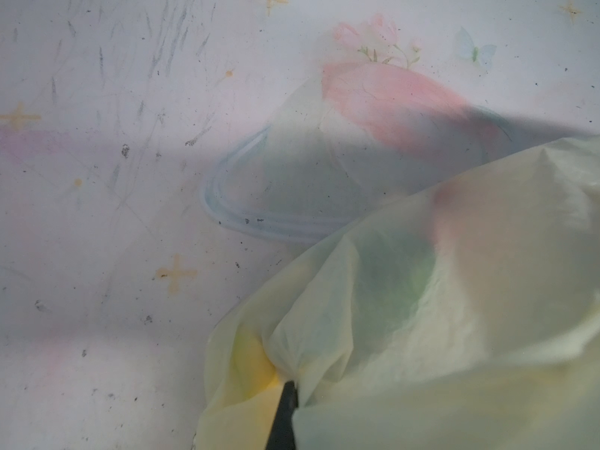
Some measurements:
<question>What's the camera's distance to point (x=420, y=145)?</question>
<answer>Point (x=420, y=145) appears at a camera distance of 219 millimeters.</answer>
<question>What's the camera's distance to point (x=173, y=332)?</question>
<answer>Point (x=173, y=332) appears at a camera distance of 153 millimeters.</answer>
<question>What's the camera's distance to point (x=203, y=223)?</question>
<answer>Point (x=203, y=223) appears at a camera distance of 170 millimeters.</answer>
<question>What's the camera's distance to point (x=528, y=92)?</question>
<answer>Point (x=528, y=92) appears at a camera distance of 259 millimeters.</answer>
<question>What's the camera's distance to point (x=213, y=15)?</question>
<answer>Point (x=213, y=15) appears at a camera distance of 204 millimeters.</answer>
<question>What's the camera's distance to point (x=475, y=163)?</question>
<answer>Point (x=475, y=163) appears at a camera distance of 227 millimeters.</answer>
